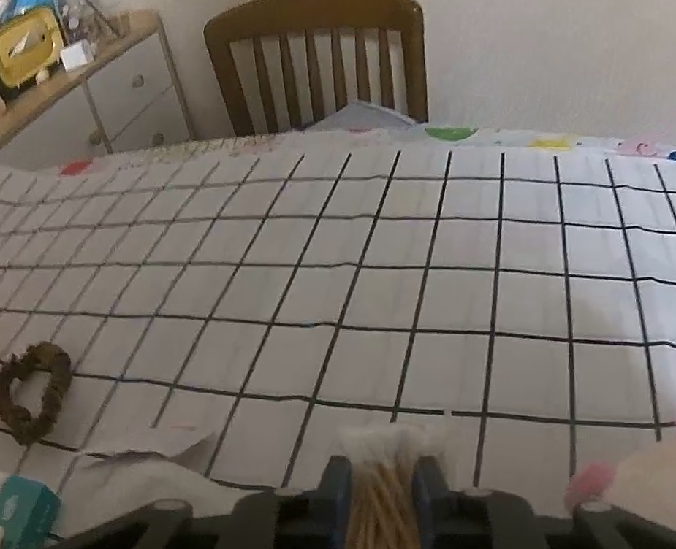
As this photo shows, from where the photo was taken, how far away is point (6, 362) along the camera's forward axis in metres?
0.289

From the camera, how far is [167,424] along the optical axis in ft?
0.818

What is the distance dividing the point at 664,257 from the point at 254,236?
25.5cm

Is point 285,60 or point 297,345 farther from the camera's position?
point 285,60

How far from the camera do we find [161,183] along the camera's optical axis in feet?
1.464

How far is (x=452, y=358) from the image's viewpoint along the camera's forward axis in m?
0.248

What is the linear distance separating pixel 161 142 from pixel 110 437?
0.956 metres

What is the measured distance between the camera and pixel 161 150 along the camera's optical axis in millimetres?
508

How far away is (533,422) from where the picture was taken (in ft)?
0.697

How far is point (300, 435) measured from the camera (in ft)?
0.760

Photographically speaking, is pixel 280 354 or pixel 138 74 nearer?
pixel 280 354

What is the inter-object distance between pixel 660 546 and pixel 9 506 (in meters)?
0.251

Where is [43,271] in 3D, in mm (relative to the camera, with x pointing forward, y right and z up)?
(386, -233, 9)

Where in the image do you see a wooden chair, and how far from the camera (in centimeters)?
(317, 56), 102.8 centimeters

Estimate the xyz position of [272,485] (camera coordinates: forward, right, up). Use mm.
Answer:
(214, -29, -87)

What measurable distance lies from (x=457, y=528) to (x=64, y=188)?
1.699 feet

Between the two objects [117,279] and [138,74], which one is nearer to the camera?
[117,279]

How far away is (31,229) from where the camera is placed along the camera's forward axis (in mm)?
445
